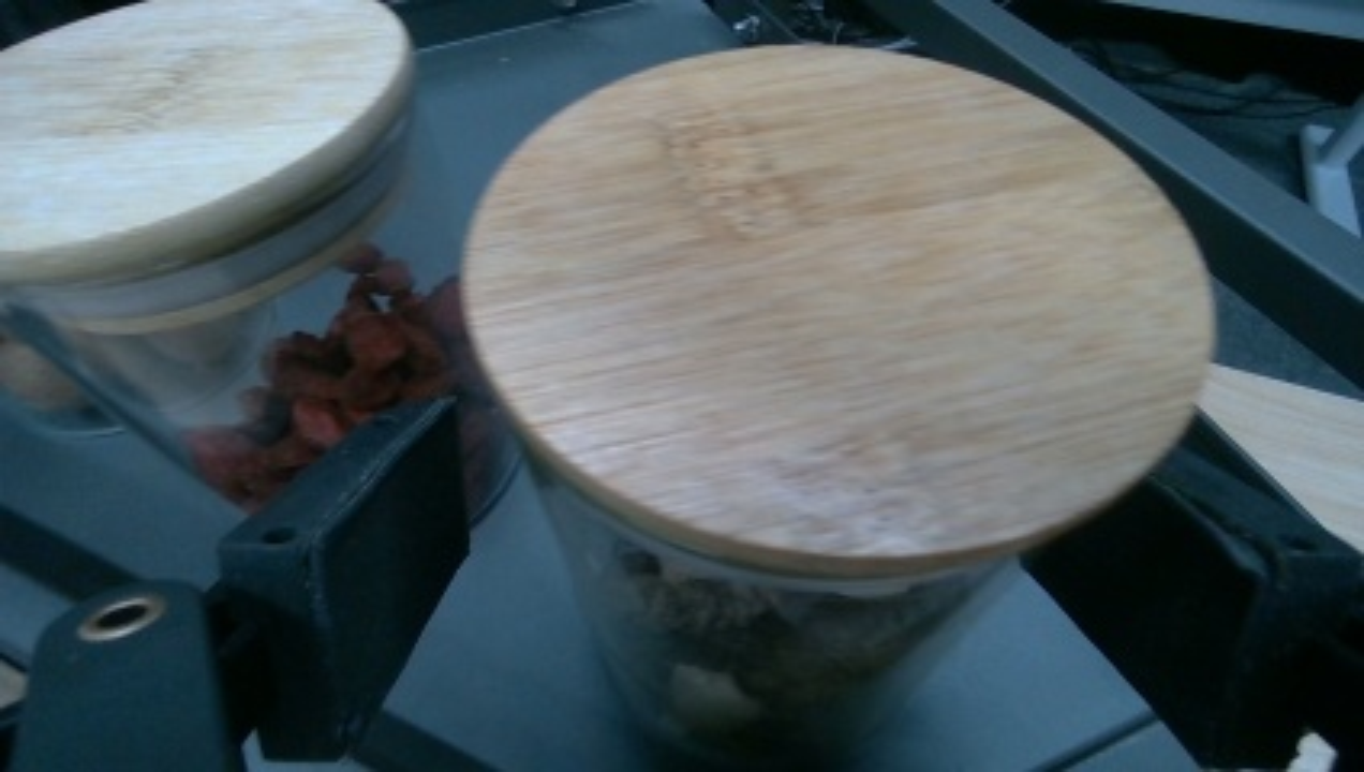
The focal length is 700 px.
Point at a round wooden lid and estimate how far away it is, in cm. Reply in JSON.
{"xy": [834, 281], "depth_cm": 6.2}
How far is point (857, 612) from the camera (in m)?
0.06
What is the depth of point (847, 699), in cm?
8.5
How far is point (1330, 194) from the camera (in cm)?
130.0
